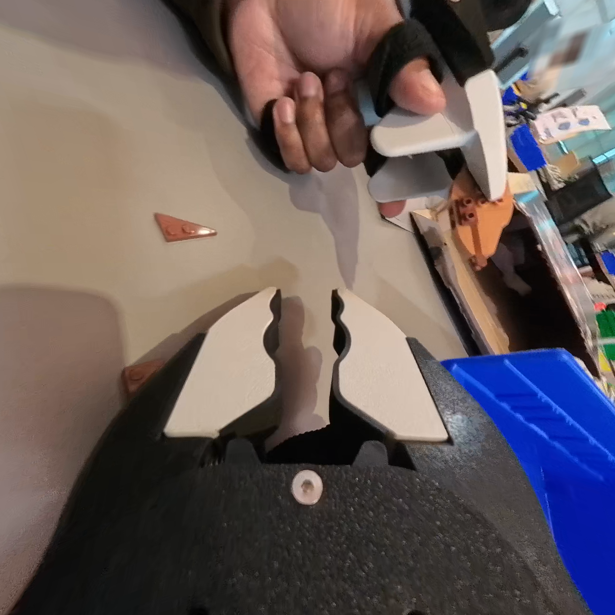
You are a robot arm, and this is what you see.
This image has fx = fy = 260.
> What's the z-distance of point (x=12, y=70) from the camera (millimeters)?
Approximately 117 millimeters
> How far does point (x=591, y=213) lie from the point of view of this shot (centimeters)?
Approximately 283.2 centimeters
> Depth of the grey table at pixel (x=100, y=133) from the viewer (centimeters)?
Approximately 13.2 centimeters
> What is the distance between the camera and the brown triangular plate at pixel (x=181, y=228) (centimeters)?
Approximately 14.0 centimeters
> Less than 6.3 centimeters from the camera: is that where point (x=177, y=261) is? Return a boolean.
False
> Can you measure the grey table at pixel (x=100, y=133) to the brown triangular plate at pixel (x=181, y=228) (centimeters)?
Approximately 6.0 centimeters
